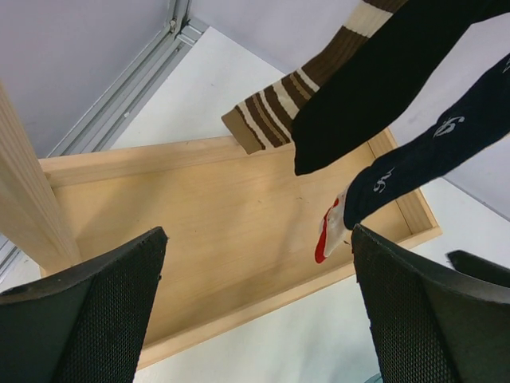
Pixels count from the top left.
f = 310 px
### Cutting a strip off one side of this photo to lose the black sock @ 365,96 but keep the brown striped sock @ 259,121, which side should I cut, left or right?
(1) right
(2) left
(1) right

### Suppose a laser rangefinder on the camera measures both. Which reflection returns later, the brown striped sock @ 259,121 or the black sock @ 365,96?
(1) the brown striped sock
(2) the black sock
(1) the brown striped sock

